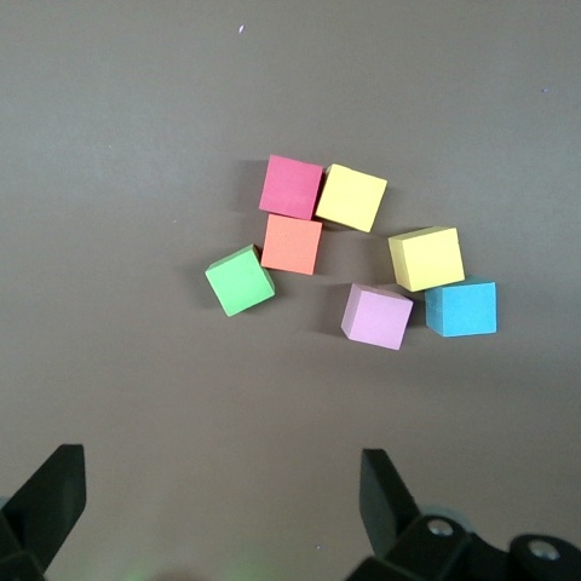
### To drag the pink block seen at (377, 314) away from the green cube seen at (240, 281), should I pull it leftward in the picture?
No.

### Looking from the camera, on which side of the yellow block seen at (425, 254) would you find the green cube seen at (240, 281), left or right?
Left.

### If a robot that mixes up left and right were told to grab the one on the right in this view, which of the orange block seen at (291, 245) or the yellow block seen at (425, 254) would it grab?
The orange block.

